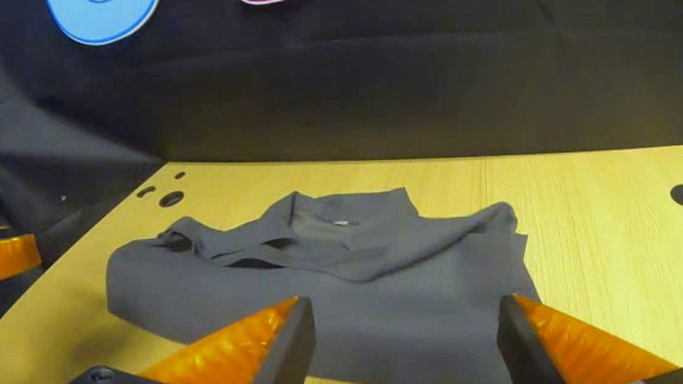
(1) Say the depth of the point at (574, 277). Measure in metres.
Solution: The point at (574, 277) sits about 0.348 m away.
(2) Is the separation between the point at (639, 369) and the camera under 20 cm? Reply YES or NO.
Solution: YES
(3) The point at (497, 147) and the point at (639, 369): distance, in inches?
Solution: Roughly 20.6 in.
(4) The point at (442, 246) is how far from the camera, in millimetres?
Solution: Looks like 433 mm.
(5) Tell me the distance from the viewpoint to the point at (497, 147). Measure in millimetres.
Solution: I'd estimate 557 mm.
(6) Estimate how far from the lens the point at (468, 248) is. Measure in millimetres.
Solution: That's 403 mm.
